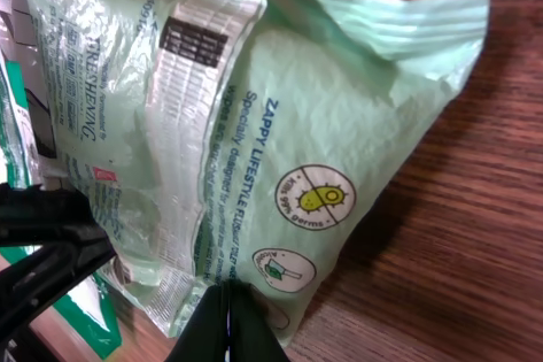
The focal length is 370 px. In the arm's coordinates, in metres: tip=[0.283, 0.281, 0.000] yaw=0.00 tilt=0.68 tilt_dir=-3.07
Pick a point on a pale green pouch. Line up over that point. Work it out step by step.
Pale green pouch: pixel (302, 132)
Where the gripper would land: (262, 271)
Gap right in the picture ~ 0.016 m
Gap up in the picture ~ 0.050 m
Picture right, in the arm's axes = (cos(yaw), sin(yaw)) = (cos(0.00), sin(0.00)) = (1.000, 0.000)
Picture up, in the arm's axes = (-sin(yaw), cos(yaw)) = (0.000, 1.000)
Move = gap right * picture right + gap up * picture up = 0.016 * (1.000, 0.000) + 0.050 * (0.000, 1.000) = (0.016, 0.050) m
Goal = tip + move = (0.283, 0.281) + (0.016, 0.050) = (0.299, 0.331) m
Distance to move = sqrt(0.016**2 + 0.050**2) = 0.052 m
Lined up before the move (within 0.02 m)? 0.052 >= 0.02, so no
